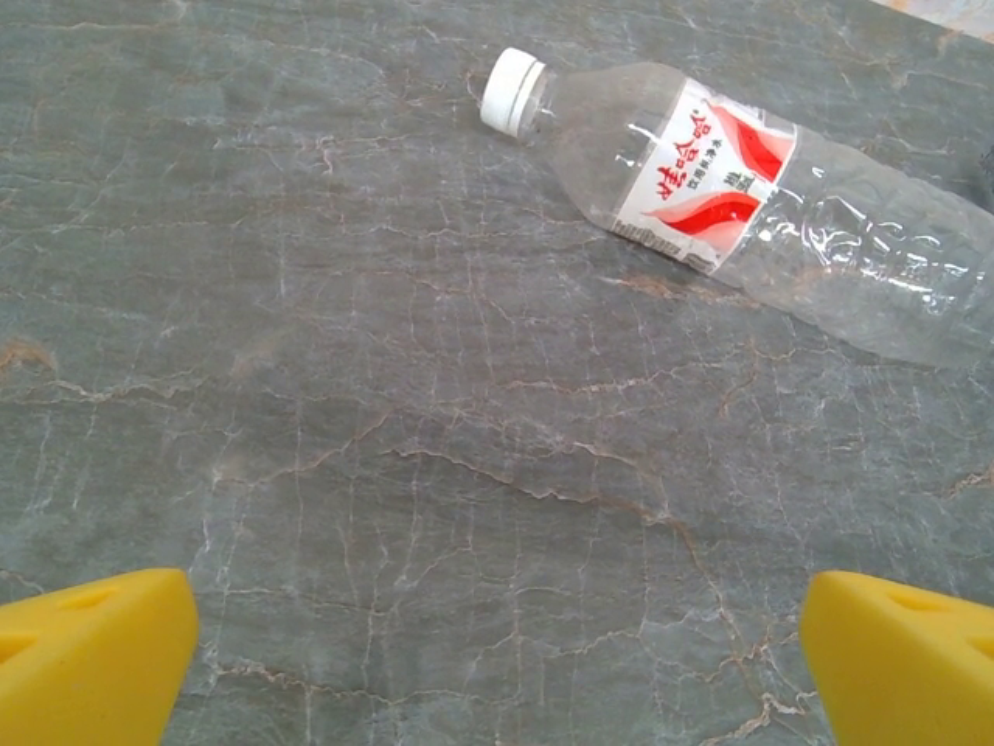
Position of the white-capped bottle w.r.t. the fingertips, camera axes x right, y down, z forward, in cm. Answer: (14.3, -7.9, 13.3)
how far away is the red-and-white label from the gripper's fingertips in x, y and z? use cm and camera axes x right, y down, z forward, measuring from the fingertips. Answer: (8.2, -11.2, 13.0)
